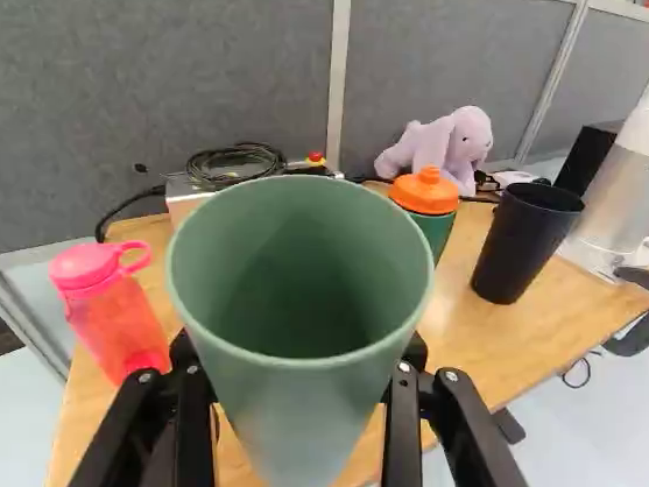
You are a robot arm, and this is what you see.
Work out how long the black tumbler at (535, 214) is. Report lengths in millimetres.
187mm

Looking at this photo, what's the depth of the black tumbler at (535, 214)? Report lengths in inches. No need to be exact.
14in

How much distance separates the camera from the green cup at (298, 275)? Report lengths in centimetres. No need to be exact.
14cm

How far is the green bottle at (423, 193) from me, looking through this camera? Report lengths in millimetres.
283mm

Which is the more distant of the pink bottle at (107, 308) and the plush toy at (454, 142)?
the plush toy

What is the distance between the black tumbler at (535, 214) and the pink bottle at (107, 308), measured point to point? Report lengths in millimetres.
489mm

